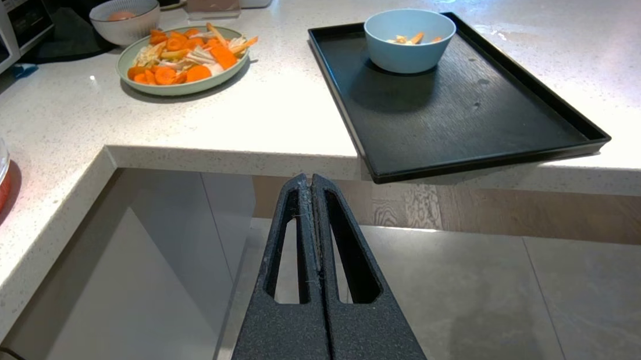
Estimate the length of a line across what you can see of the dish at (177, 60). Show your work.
Actual span ≈ 19.1 cm
Endpoints: (116, 68), (248, 52)
Span in the image = √((248 - 116)² + (68 - 52)²) = 133 px
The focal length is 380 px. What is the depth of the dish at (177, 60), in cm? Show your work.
Depth = focal length × actual span / span in the image = 380 × 19.1 / 133 = 54.6 cm
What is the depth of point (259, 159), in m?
0.439
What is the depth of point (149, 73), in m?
0.525
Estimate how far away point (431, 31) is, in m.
0.537
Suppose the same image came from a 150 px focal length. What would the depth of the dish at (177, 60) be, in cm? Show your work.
Depth = focal length × actual span / span in the image = 150 × 19.1 / 133 = 21.5 cm
